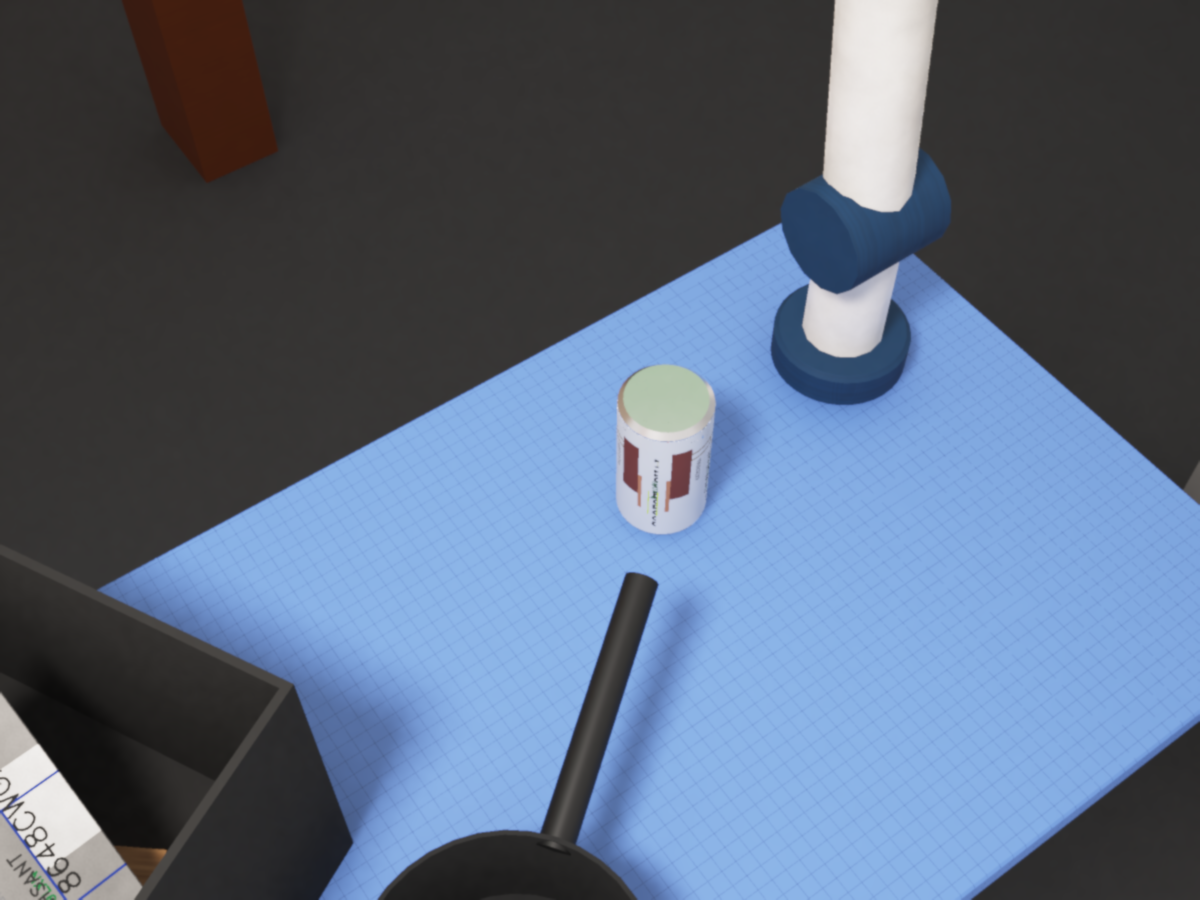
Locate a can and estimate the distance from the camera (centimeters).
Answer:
(663, 447), 97.0 centimeters

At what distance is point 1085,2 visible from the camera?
2.850 m

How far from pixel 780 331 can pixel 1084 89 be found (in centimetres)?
183.6

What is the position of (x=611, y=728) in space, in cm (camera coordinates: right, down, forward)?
(0.7, 16.4, 86.4)

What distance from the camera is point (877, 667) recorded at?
998mm

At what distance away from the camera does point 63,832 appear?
811 millimetres

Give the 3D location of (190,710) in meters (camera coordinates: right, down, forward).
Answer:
(-0.238, 0.152, 0.852)

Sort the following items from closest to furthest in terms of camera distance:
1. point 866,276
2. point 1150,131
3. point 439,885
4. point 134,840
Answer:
point 439,885 → point 134,840 → point 866,276 → point 1150,131

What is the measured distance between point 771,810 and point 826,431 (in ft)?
1.014

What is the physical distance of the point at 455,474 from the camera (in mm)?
1093

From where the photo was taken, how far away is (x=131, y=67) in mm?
2745

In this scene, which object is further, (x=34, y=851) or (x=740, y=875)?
(x=740, y=875)

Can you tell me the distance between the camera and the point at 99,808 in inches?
36.90

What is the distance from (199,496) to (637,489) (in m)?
1.311

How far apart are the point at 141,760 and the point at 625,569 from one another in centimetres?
35.0

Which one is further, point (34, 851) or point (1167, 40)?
point (1167, 40)

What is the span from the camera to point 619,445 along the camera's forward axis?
1.006 meters

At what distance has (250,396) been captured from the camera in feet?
7.494
